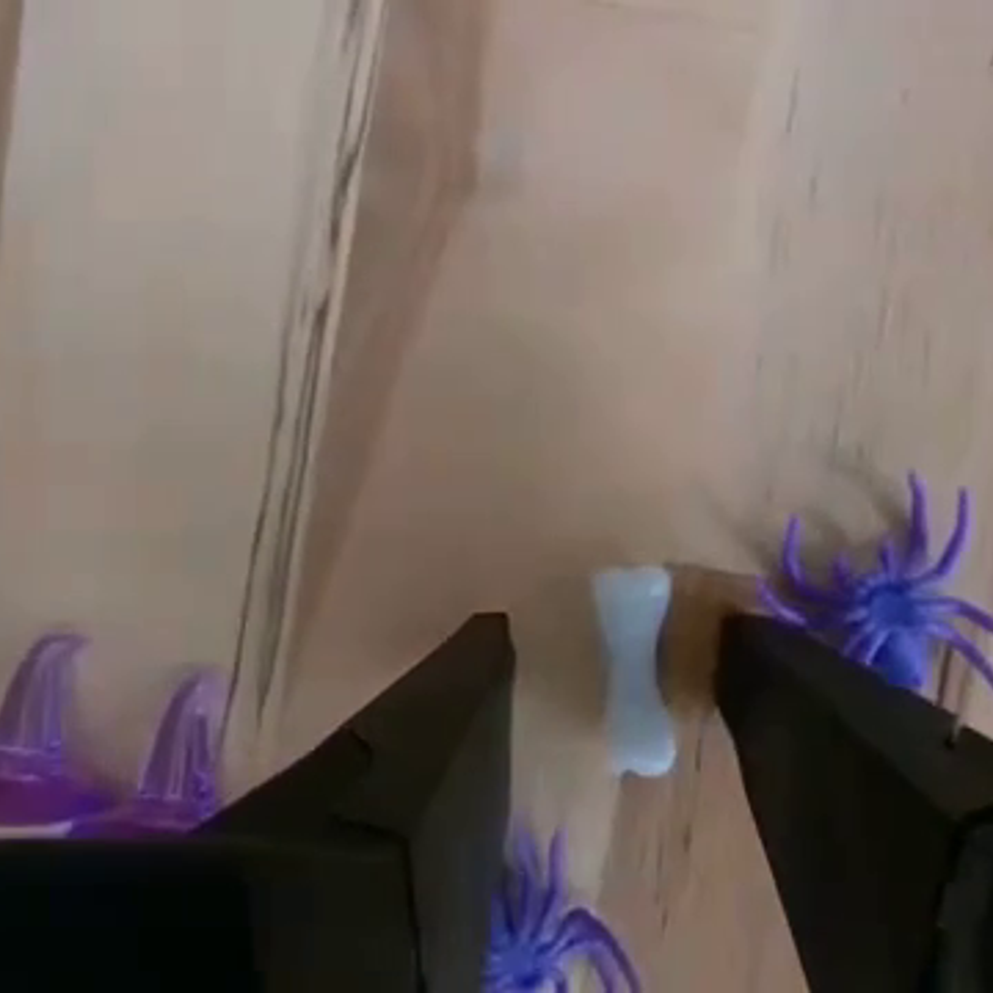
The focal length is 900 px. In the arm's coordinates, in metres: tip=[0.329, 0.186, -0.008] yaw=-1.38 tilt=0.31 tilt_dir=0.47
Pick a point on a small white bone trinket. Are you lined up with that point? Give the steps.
Small white bone trinket: at (630, 671)
Where the gripper would land: (638, 647)
Offset right in the image ≈ -0.001 m
Offset up in the image ≈ -0.003 m
Image right, in the arm's axes = (cos(yaw), sin(yaw)) = (cos(-1.38), sin(-1.38)) = (0.190, -0.982)
Image up, in the arm's axes = (-sin(yaw), cos(yaw)) = (0.982, 0.190)
Move = offset right · image right + offset up · image up = -0.001 · (0.190, -0.982) + (-0.003) · (0.982, 0.190) = (-0.003, 0.000) m
Goal = tip + move = (0.329, 0.186) + (-0.003, 0.000) = (0.326, 0.186) m
Length of the move = √((-0.003)² + 0.000²) = 0.003 m
Lined up (within 0.02 m)? 0.003 < 0.02, so yes
